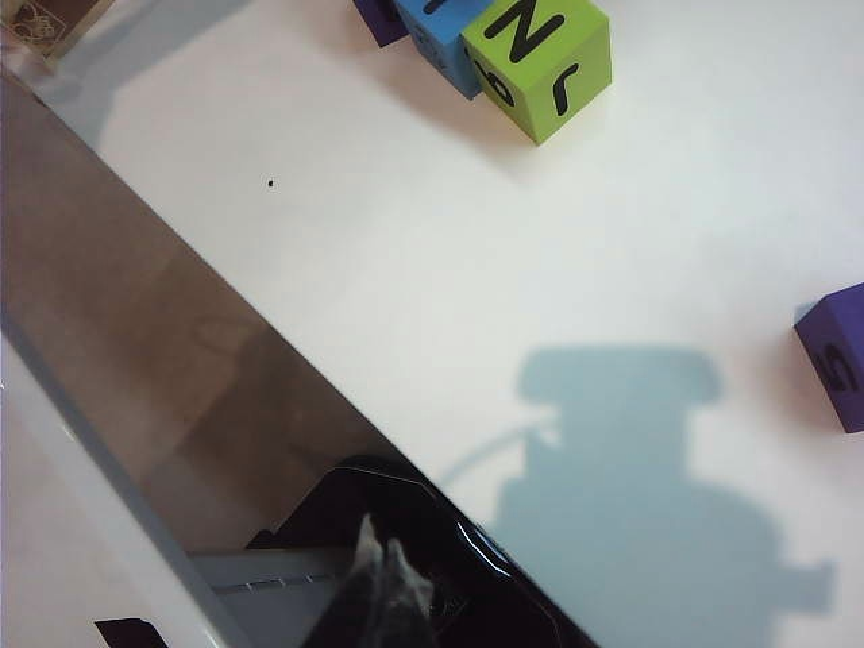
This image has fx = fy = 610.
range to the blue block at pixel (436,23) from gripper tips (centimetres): 28
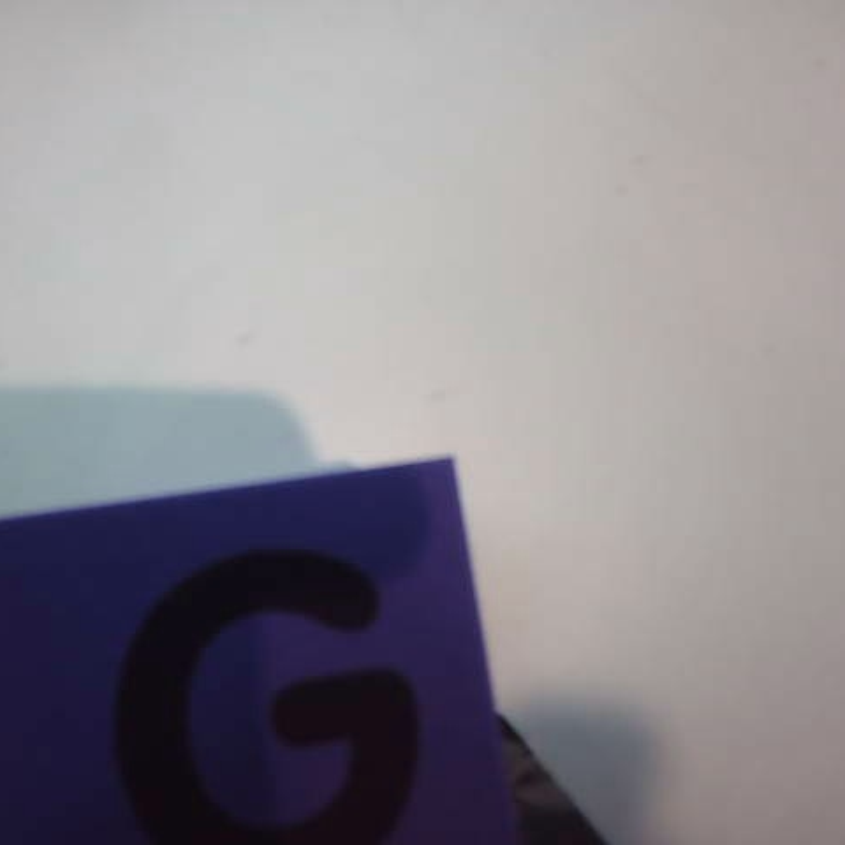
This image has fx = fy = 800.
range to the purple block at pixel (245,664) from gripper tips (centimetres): 3
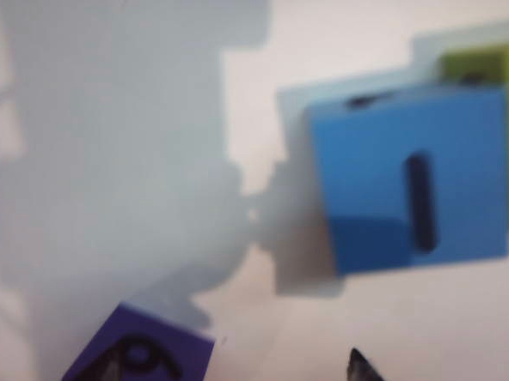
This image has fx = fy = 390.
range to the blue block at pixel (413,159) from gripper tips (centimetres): 7
